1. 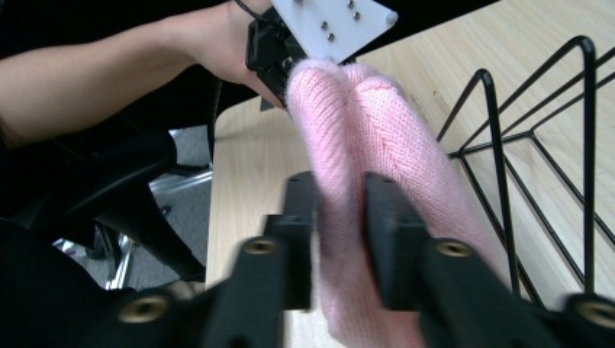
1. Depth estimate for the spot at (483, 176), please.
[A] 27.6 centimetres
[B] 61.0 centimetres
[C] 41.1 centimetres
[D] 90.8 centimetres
A
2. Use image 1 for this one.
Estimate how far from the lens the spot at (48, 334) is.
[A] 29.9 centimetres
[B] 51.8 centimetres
A
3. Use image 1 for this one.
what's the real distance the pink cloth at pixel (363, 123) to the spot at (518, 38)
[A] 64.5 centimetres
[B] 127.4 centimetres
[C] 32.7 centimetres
C
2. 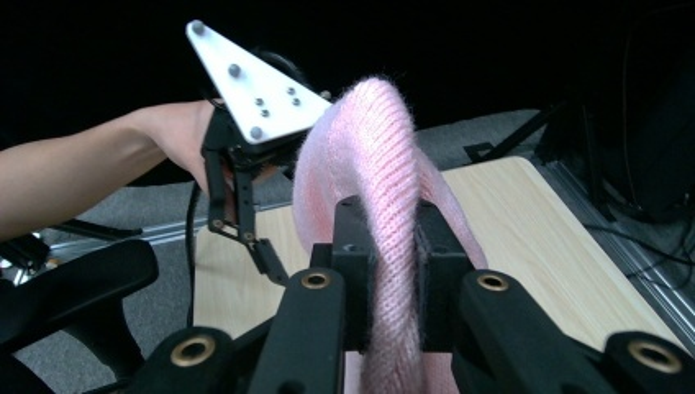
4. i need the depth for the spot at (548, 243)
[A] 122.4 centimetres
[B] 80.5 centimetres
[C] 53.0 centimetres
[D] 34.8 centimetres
C
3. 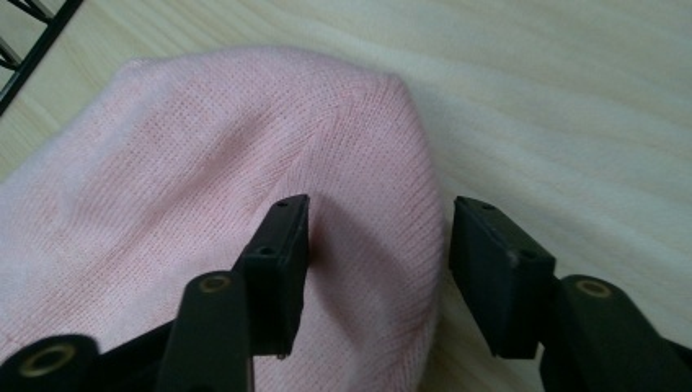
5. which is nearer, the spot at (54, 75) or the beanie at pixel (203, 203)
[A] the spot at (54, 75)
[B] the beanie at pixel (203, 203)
B
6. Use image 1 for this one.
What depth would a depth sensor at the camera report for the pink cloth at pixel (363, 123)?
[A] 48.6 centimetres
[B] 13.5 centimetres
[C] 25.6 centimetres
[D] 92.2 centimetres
B
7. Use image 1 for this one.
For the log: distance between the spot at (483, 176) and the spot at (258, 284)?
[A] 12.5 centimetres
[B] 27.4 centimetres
B
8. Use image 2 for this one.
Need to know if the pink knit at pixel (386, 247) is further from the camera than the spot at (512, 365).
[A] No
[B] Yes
B
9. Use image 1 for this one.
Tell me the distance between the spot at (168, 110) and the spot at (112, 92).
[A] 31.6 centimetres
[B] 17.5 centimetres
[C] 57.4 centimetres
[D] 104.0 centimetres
D
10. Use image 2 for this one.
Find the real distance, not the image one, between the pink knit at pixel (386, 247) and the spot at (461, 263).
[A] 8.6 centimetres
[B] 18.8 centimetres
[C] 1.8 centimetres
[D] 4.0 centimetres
C
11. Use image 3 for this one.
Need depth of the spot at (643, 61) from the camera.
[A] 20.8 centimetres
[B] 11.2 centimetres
B
